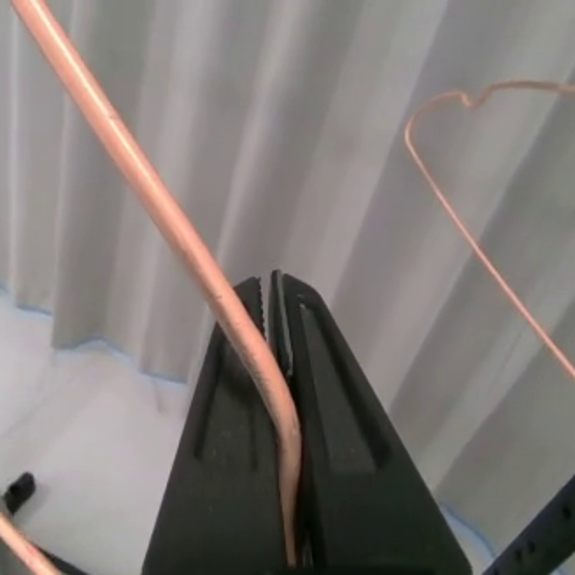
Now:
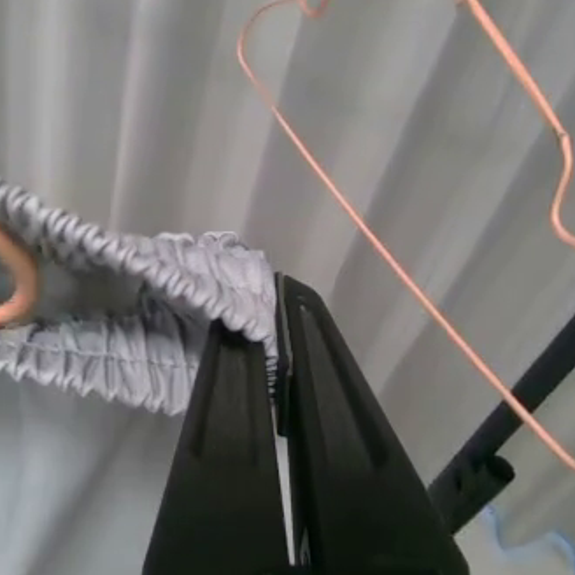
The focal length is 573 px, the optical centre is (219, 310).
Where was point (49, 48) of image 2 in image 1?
[177, 117]
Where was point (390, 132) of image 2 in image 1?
[488, 200]
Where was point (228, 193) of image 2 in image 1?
[328, 250]
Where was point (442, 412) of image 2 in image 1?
[528, 474]
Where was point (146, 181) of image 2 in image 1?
[252, 235]
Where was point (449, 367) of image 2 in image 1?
[537, 428]
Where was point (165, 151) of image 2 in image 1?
[272, 209]
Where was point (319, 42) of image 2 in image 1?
[425, 119]
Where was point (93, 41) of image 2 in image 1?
[218, 112]
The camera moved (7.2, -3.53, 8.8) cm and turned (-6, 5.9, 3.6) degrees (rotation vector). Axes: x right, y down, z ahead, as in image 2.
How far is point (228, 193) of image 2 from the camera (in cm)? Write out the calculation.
In image 1: (328, 250)
Lens distortion: small
Without the rotation = (328, 250) rotated by (6, -5.9, -3.6) degrees = (263, 185)
Disparity in x = 263 - 228 = 35 px
Pixels from centre = 263 - 219 = 44 px
Depth = (focal length · move right - pixels from centre · move ahead) / disparity = (573 · 7.2 - 44 · 8.8) / 35 = (4125.6 - 387.2) / 35 = 3738.4 / 35 = 106.8 cm
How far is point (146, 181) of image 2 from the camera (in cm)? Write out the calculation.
In image 1: (252, 235)
Lens distortion: small
Without the rotation = (252, 235) rotated by (6, -5.9, -3.6) degrees = (186, 173)
Disparity in x = 186 - 146 = 40 px
Pixels from centre = 186 - 219 = -33 px
Depth = (focal length · move right - pixels from centre · move ahead) / disparity = (573 · 7.2 - (-33) · 8.8) / 40 = (4125.6 - (-290.4)) / 40 = 4416 / 40 = 110.4 cm
